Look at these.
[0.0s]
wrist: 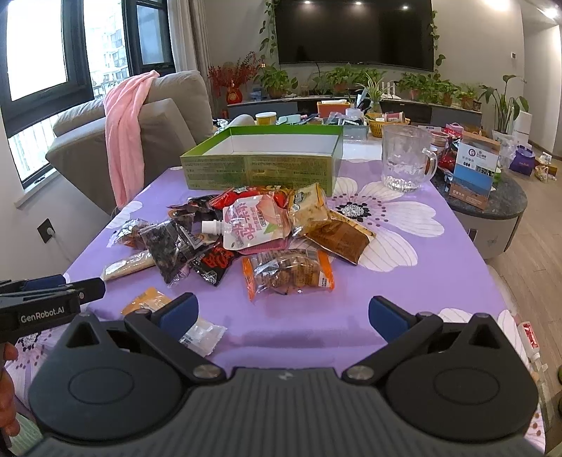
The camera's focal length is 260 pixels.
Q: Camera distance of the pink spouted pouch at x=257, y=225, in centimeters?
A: Close to 30.0 centimeters.
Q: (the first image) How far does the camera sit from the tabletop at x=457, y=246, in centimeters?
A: Approximately 27.9 centimeters.
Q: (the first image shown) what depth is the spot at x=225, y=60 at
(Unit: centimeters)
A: It's 214.1 centimeters away.
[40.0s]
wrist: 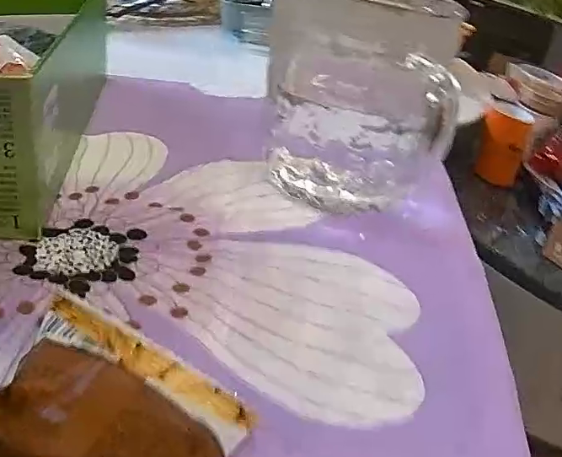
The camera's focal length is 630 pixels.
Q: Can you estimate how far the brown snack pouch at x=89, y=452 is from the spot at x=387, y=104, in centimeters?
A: Around 18.4 centimeters, point to point.
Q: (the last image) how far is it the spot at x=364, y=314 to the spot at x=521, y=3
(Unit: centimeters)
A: Straight line: 243.9 centimeters.
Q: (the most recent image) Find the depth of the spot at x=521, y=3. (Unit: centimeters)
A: 226.4 centimeters, roughly.
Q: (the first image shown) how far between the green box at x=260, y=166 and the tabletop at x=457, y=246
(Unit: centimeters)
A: It's about 31.1 centimeters.
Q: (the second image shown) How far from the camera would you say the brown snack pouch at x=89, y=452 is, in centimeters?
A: It's roughly 13.2 centimeters from the lens.
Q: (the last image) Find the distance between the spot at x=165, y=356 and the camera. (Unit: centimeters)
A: 16.9 centimeters from the camera.
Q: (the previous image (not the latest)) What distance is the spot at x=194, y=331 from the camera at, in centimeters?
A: 20.9 centimeters or so.
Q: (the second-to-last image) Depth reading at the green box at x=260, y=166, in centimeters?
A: The camera is 40.3 centimeters from the green box at x=260, y=166.
